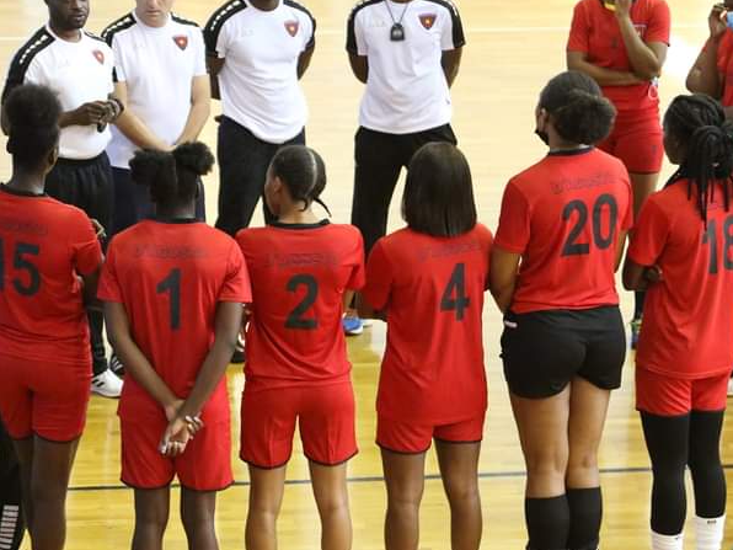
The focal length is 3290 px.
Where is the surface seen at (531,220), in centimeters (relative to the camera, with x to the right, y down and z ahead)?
(52, -17, 1030)

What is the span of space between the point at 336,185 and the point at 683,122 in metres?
10.2

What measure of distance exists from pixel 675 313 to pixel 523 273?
0.56 m

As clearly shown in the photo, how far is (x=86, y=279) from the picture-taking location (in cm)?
1014

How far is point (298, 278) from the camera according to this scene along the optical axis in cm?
1005

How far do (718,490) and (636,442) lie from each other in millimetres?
3039

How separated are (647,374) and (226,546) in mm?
2164

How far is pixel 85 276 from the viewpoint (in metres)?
10.1

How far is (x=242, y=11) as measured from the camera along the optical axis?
52.5 ft

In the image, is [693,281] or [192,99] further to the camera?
[192,99]

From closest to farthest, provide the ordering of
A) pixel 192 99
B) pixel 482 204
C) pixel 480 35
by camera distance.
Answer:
pixel 192 99 < pixel 482 204 < pixel 480 35

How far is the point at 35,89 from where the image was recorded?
33.5ft

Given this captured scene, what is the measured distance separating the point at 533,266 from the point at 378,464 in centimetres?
330

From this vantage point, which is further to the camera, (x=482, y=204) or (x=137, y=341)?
(x=482, y=204)

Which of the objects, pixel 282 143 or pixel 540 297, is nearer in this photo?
pixel 540 297

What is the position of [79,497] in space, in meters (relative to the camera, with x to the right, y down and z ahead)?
(-1.14, 0.88, 13.01)

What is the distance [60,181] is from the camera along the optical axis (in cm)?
1447

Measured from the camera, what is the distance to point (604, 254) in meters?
10.5

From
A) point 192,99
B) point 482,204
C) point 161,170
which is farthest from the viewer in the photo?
point 482,204

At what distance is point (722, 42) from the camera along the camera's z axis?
1516 centimetres

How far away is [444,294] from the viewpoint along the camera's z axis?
10.3 meters

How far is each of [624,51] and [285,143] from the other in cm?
173

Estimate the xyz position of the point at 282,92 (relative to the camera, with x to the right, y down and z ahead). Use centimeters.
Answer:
(-41, -89, 1609)
